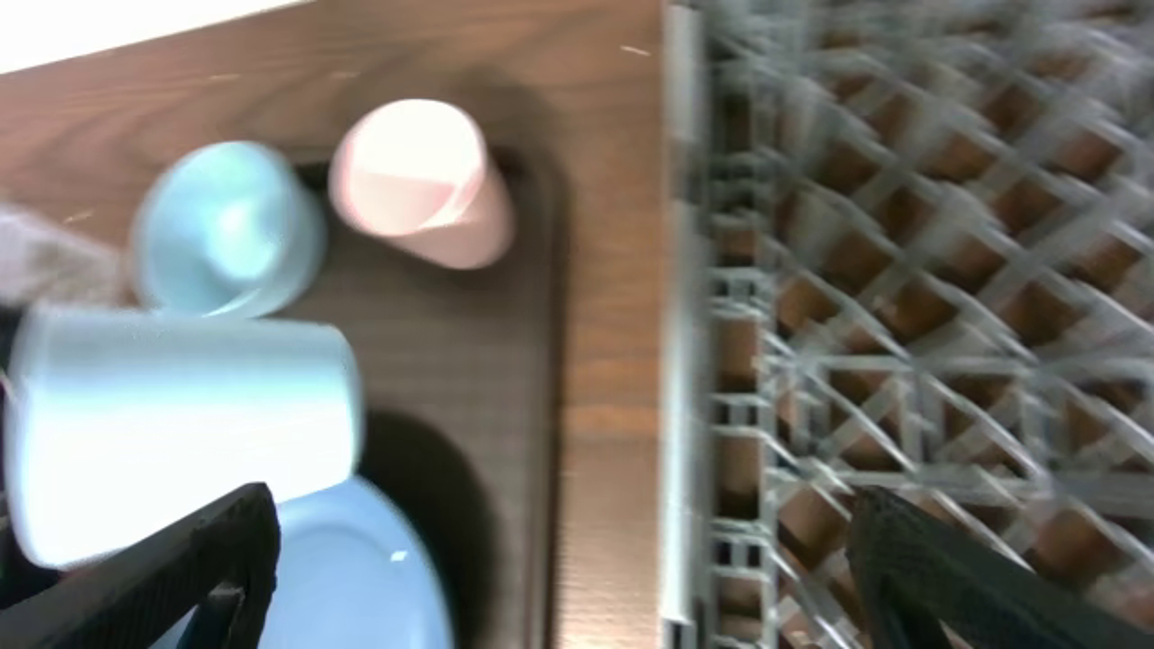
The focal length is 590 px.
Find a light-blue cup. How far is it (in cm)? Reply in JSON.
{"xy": [229, 237], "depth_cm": 41.9}
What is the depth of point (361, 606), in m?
0.333
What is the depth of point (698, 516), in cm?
24.3
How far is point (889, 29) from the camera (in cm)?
31.8
